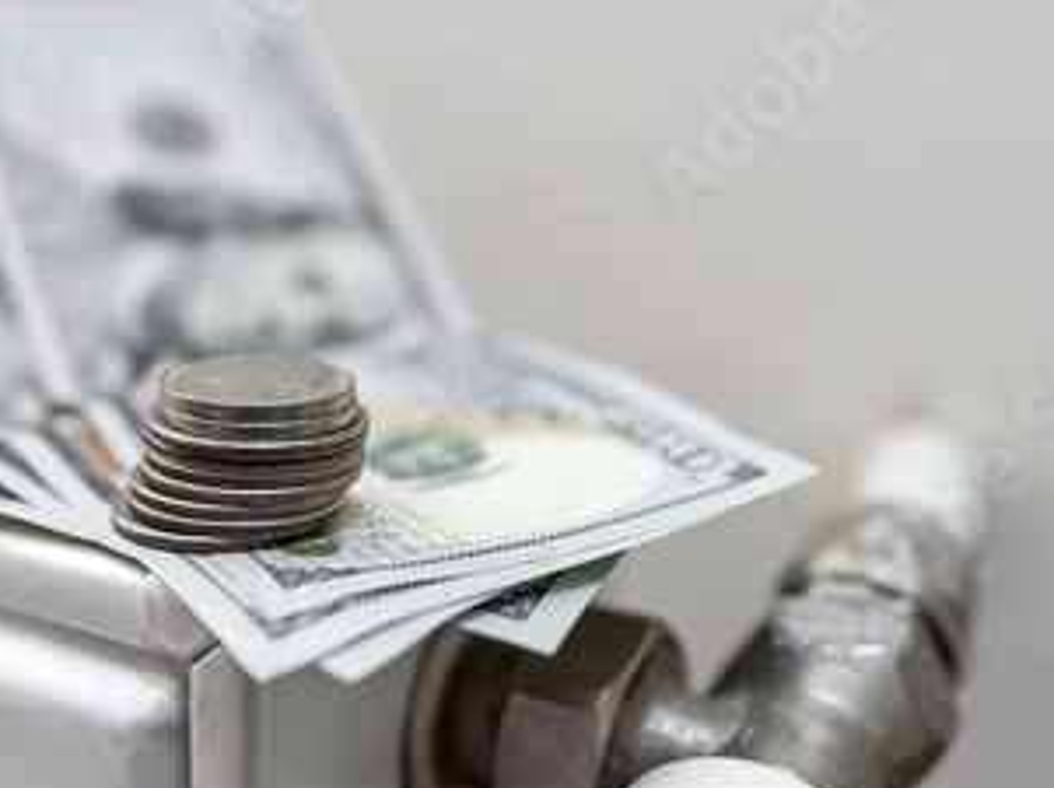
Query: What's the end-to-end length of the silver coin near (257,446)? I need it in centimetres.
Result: 2 centimeters
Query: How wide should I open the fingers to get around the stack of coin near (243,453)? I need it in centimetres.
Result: 3 centimeters
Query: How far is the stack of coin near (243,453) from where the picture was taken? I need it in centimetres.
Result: 24 centimeters
